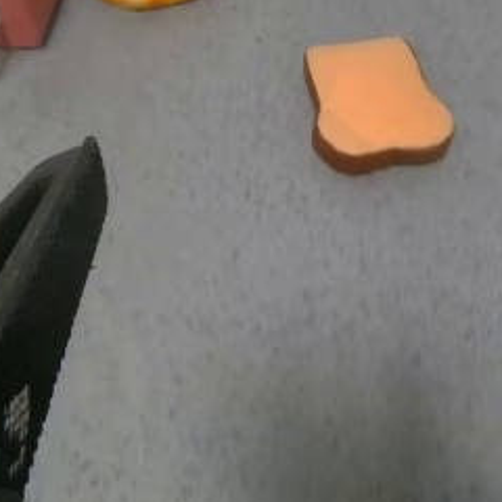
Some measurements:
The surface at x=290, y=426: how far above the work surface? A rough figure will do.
Roughly 0.00 meters.

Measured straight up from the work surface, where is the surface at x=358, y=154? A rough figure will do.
Roughly 0.02 meters.

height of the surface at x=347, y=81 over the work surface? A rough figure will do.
Roughly 0.02 meters.

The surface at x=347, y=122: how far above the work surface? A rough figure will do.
Roughly 0.02 meters.

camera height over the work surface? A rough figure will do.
Roughly 0.37 meters.

